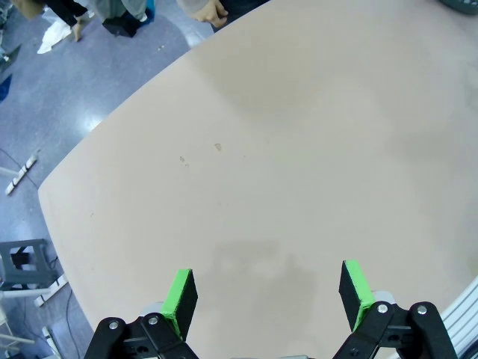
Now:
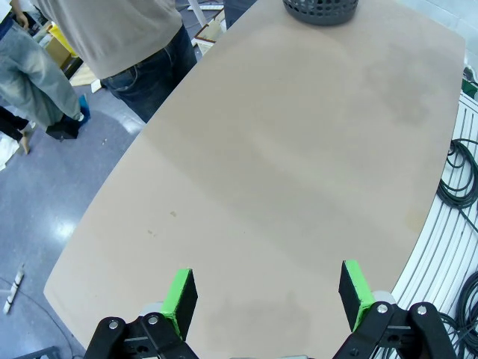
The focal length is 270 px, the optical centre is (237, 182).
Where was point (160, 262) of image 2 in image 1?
[182, 199]
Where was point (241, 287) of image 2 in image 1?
[270, 266]
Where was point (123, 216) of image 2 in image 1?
[155, 129]
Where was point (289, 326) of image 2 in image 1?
[306, 331]
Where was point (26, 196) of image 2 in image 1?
[63, 82]
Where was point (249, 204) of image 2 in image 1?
[317, 168]
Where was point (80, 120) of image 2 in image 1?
[142, 20]
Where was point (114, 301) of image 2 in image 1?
[111, 227]
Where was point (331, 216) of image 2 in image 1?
[405, 222]
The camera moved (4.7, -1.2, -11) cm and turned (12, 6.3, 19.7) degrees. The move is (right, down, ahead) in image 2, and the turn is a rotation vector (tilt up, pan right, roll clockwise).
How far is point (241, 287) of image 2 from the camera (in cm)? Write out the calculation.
Same point in image 1: (270, 266)
Lens distortion: too large to triangulate
Depth ≈ 43.0 cm
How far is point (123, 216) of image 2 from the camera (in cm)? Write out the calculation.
Same point in image 1: (155, 129)
Lens distortion: too large to triangulate
Depth ≈ 51.5 cm
